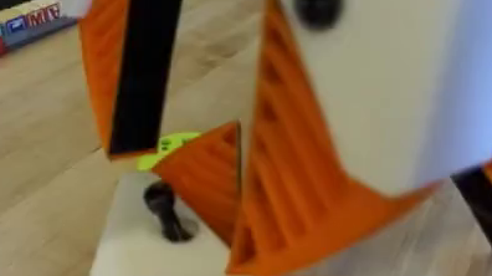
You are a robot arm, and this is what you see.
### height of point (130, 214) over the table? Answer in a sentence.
It's 18.2 cm up.

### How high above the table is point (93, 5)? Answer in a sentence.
Its height is 23.5 cm.

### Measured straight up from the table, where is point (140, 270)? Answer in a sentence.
It's 18.6 cm up.

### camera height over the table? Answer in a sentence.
It's 28.4 cm up.

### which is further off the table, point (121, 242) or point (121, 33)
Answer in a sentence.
Point (121, 33) is higher.

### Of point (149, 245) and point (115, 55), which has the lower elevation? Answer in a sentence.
Point (149, 245) is lower.

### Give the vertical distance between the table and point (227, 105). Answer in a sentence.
It's 0.0 cm up.

